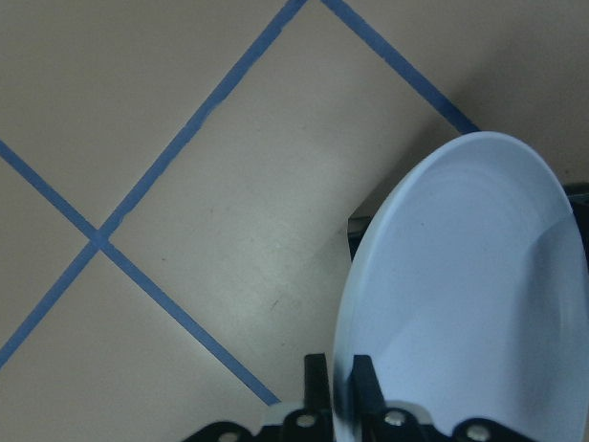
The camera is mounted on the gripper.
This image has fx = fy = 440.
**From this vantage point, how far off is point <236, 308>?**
Approx. 33cm

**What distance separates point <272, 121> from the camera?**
Approx. 31cm

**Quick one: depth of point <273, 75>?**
Approx. 30cm

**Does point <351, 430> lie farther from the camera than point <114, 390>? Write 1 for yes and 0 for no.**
0

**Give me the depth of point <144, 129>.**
Approx. 32cm

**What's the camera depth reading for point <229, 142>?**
Approx. 31cm

